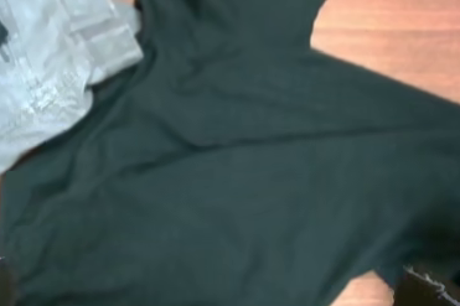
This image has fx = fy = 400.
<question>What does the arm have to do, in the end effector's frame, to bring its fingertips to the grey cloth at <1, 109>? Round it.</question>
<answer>0.18 meters left, 0.06 meters down and 0.25 meters forward</answer>
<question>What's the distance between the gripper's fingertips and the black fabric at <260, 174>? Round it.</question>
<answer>0.35 meters</answer>
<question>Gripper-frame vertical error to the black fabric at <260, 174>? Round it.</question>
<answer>0.16 meters down</answer>
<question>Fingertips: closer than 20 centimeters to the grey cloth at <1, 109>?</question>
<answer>no</answer>
